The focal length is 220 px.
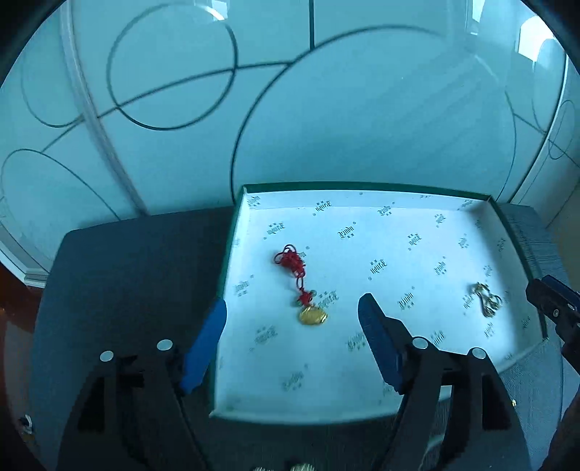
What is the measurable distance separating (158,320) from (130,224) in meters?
0.162

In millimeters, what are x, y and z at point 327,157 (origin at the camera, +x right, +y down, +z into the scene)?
(42, -101, 248)

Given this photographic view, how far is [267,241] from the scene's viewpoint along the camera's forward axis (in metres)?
0.221

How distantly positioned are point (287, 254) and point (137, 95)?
238 mm

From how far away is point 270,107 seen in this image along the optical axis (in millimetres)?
196

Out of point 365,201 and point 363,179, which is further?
point 363,179

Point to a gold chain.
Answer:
(488, 301)

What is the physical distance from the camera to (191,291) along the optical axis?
0.633 feet

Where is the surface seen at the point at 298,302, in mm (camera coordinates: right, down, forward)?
(5, 50, 182)

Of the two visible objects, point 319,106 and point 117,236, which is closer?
point 319,106

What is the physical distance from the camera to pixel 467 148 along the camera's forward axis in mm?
222

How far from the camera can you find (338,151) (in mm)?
241

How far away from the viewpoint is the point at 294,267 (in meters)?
0.195

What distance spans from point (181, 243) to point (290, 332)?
0.505 feet

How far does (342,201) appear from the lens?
0.783ft

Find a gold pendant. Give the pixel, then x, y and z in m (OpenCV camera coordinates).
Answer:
(308,308), at (0.013, 0.054, 0.176)

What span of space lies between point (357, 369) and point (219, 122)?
0.875ft

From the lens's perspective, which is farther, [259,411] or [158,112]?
[158,112]

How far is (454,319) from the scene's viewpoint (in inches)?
6.32
